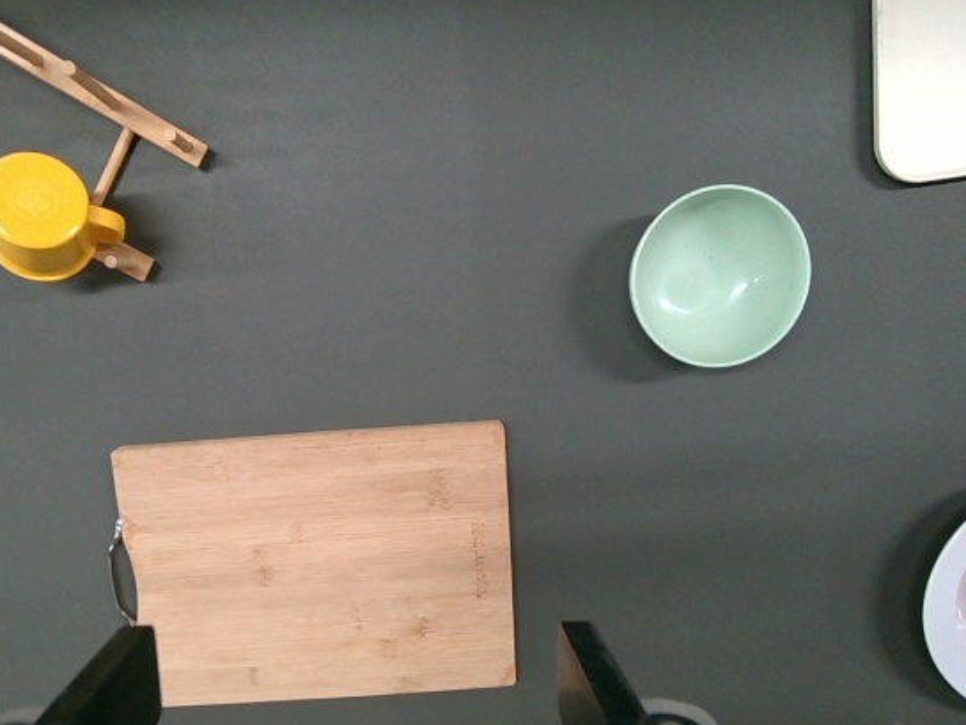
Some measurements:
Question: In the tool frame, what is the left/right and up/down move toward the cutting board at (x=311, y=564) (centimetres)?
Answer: 7.1 centimeters left and 11.1 centimeters down

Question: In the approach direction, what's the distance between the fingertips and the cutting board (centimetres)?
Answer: approx. 42.4 centimeters

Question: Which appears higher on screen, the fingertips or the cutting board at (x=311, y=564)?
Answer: the cutting board at (x=311, y=564)

